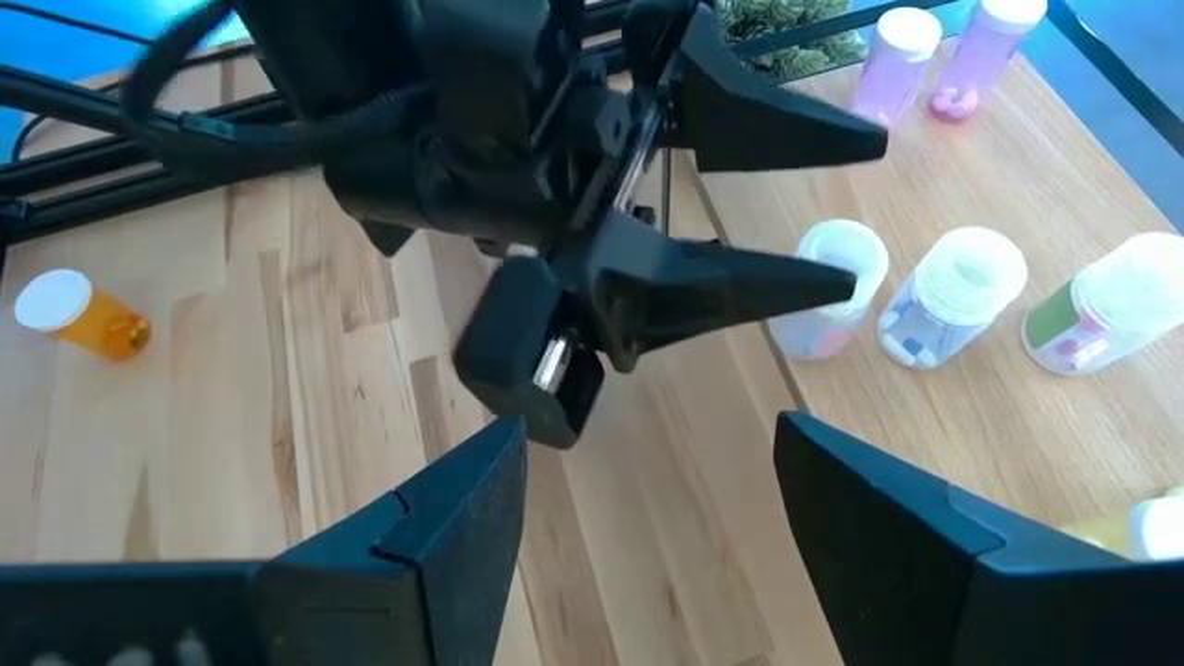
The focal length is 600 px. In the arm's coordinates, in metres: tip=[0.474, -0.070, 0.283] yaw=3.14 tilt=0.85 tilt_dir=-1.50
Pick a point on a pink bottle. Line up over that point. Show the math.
Pink bottle: at (951, 108)
Going straight down, the gripper lands at: (662, 585)
Gap right in the picture ~ 0.158 m
Gap up in the picture ~ 0.213 m
Picture right, in the arm's axes = (cos(yaw), sin(yaw)) = (cos(3.14), sin(3.14)) = (-1.000, 0.002)
Picture up, in the arm's axes = (-sin(yaw), cos(yaw)) = (-0.002, -1.000)
Move = gap right * picture right + gap up * picture up = 0.158 * (-1.000, 0.002) + 0.213 * (-0.002, -1.000) = (-0.158, -0.213) m
Goal = tip + move = (0.474, -0.070) + (-0.158, -0.213) = (0.316, -0.283) m
Distance to move = sqrt((-0.158)**2 + (-0.213)**2) = 0.265 m
Lined up already (within 0.02 m)? 0.265 >= 0.02, so no
